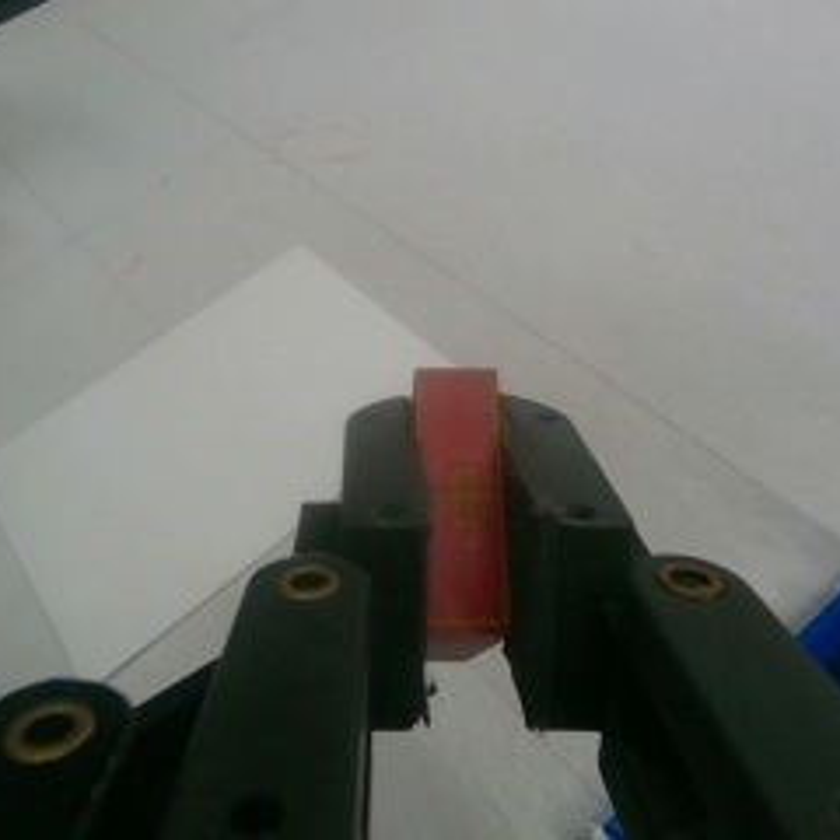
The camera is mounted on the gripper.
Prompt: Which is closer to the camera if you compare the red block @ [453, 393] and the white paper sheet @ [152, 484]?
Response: red block

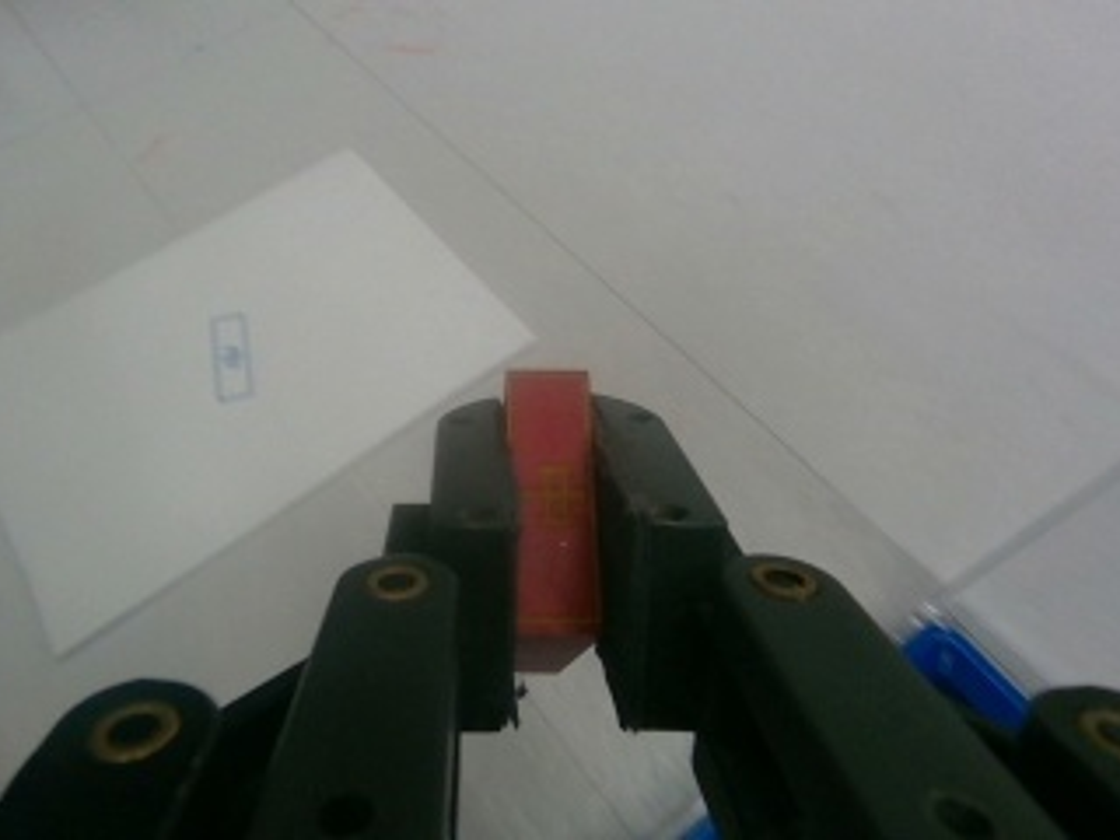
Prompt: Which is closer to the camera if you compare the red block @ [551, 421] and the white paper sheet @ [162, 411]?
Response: red block

